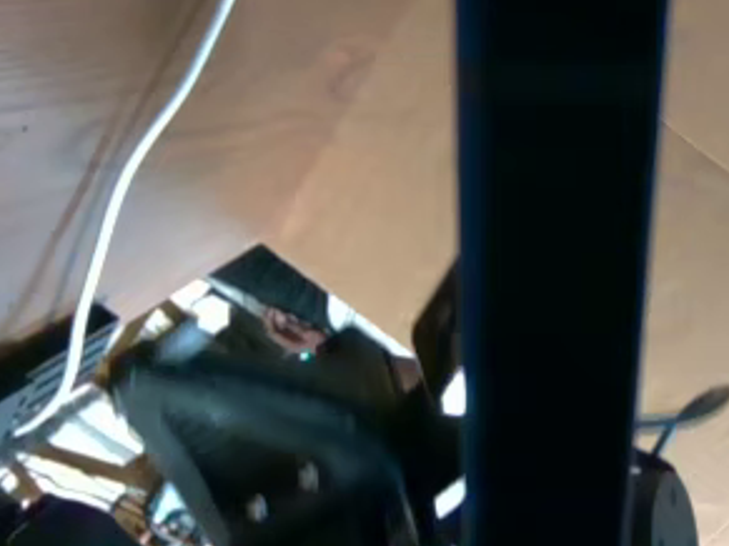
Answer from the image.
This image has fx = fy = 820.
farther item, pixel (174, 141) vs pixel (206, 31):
Pixel (174, 141)
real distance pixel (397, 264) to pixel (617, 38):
38.0 inches
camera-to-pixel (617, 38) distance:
1.8 inches
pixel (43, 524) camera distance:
20.5 inches
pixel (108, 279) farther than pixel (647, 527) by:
16.6 inches
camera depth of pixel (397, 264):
39.8 inches
